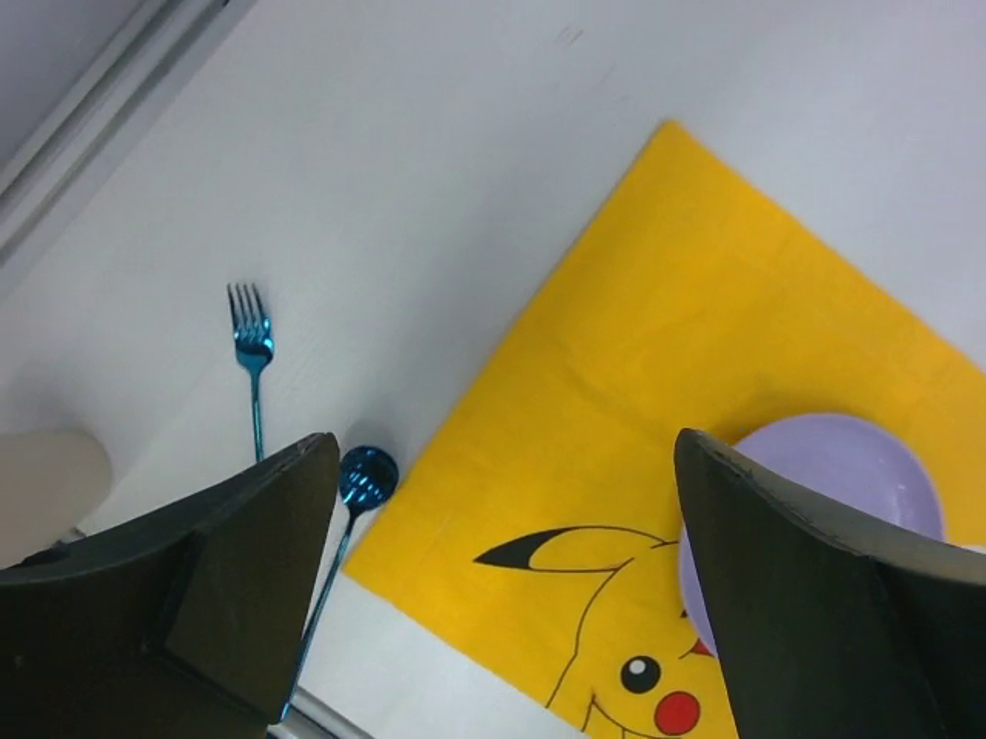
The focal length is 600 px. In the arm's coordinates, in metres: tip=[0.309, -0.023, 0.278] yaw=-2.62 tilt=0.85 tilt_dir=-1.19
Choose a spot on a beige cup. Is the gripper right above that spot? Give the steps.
Beige cup: at (48, 487)
Going straight down, the gripper lands at: (449, 386)
Gap right in the image ≈ -0.219 m
Gap up in the image ≈ -0.047 m
Image right, in the arm's axes = (cos(yaw), sin(yaw)) = (cos(-2.62), sin(-2.62)) = (-0.867, -0.498)
Image up, in the arm's axes = (-sin(yaw), cos(yaw)) = (0.498, -0.867)
Move = gap right × image right + gap up × image up = -0.219 × (-0.867, -0.498) + (-0.047) × (0.498, -0.867) = (0.166, 0.150) m
Target = tip + move = (0.309, -0.023) + (0.166, 0.150) = (0.475, 0.127) m
Length of the move = √(0.166² + 0.150²) = 0.224 m
Lined up (within 0.02 m)? 0.224 ≥ 0.02, so no
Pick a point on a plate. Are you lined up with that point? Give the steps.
Plate: at (840, 478)
Going straight down, the gripper lands at: (449, 386)
Gap right in the image ≈ 0.280 m
Gap up in the image ≈ -0.069 m
Image right, in the arm's axes = (cos(yaw), sin(yaw)) = (cos(-2.62), sin(-2.62)) = (-0.867, -0.498)
Image up, in the arm's axes = (-sin(yaw), cos(yaw)) = (0.498, -0.867)
Move = gap right × image right + gap up × image up = 0.280 × (-0.867, -0.498) + (-0.069) × (0.498, -0.867) = (-0.277, -0.080) m
Target = tip + move = (0.309, -0.023) + (-0.277, -0.080) = (0.032, -0.103) m
Length of the move = √((-0.277)² + (-0.080)²) = 0.288 m
Lined up (within 0.02 m)? 0.288 ≥ 0.02, so no
